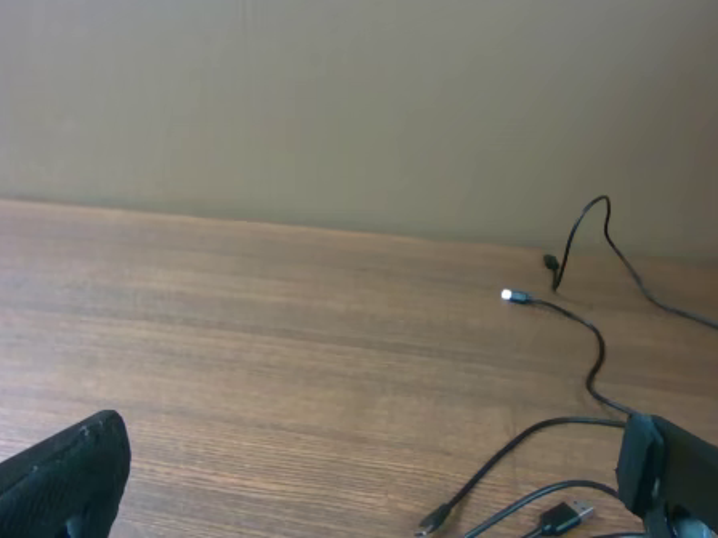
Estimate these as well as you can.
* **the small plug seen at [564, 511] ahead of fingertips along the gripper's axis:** 131 millimeters
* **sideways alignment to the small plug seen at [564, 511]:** right: 101 millimeters
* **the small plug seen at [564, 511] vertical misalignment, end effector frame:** down: 182 millimeters
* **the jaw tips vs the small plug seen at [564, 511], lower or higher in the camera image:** higher
